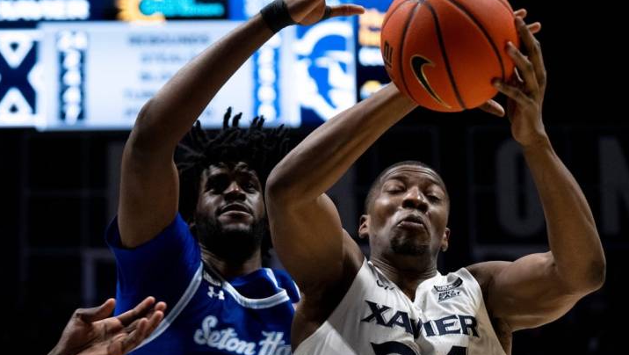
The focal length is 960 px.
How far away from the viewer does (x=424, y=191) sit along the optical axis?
11.5 ft

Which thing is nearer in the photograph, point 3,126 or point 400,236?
point 400,236

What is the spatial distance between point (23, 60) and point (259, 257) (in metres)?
4.97

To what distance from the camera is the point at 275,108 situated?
25.9 feet

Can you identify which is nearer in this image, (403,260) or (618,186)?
(403,260)

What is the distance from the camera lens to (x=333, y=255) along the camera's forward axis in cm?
315

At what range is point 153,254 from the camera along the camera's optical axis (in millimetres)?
3124

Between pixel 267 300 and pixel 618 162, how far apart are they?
653 cm

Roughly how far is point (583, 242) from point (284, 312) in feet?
3.60

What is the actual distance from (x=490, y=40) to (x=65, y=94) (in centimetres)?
584

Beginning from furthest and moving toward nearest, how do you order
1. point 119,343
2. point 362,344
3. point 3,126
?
1. point 3,126
2. point 362,344
3. point 119,343

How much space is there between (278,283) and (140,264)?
0.66 meters

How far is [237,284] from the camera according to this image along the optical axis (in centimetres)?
350

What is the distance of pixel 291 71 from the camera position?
26.2ft

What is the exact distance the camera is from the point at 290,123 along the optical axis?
7.85m

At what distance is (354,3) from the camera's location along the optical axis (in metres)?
7.66

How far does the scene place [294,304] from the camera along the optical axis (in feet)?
11.8

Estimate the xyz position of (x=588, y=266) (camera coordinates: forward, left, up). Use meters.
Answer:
(3.04, -0.86, -0.28)

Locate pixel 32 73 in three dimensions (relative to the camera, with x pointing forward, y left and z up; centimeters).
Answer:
(795, 232, 86)

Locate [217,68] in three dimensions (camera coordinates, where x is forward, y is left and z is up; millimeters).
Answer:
(2837, 286, 319)

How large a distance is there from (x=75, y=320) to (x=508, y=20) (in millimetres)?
1486

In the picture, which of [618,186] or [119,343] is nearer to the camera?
[119,343]

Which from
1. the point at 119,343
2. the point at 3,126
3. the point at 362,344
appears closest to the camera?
the point at 119,343
